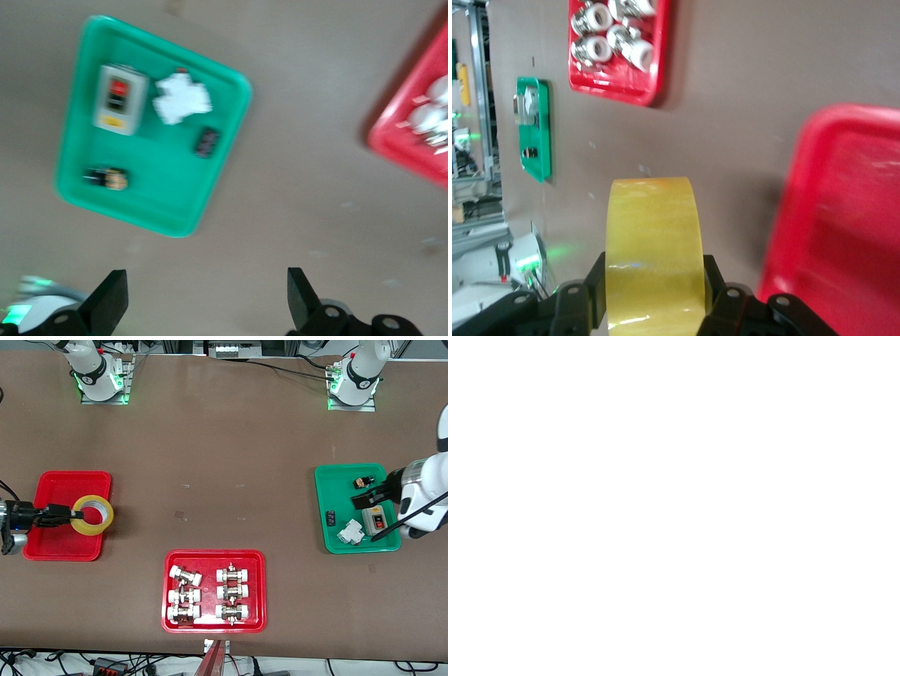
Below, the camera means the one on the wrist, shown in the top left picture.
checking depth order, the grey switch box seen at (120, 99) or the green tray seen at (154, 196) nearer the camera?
The grey switch box.
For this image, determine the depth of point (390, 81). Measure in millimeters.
About 444 mm.
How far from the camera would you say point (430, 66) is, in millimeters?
About 426 mm.
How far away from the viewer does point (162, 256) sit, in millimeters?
About 592 mm.
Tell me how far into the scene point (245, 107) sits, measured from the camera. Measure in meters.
About 0.439 m.
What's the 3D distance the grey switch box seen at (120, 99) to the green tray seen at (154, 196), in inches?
About 8.0 in.
